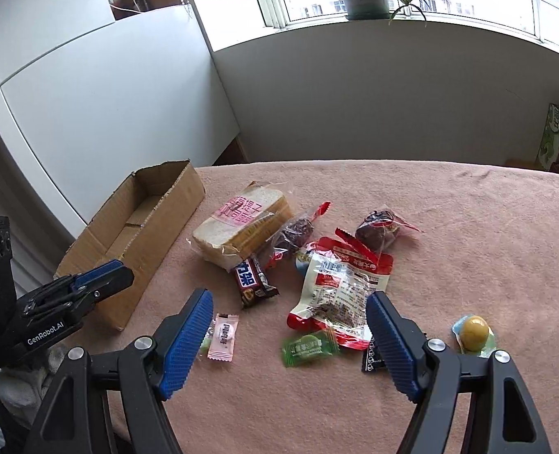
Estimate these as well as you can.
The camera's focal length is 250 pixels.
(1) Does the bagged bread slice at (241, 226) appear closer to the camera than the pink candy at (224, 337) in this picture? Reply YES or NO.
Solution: NO
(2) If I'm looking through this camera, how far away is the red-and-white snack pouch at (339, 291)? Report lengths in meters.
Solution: That's 0.207 m.
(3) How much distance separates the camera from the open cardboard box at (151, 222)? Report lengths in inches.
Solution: Roughly 11.4 in.
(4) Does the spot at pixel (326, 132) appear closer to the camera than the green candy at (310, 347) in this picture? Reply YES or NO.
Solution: NO
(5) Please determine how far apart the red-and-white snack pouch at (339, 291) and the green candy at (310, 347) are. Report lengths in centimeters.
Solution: About 5.3 cm.
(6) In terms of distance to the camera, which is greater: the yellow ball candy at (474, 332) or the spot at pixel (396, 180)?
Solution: My answer is the spot at pixel (396, 180).
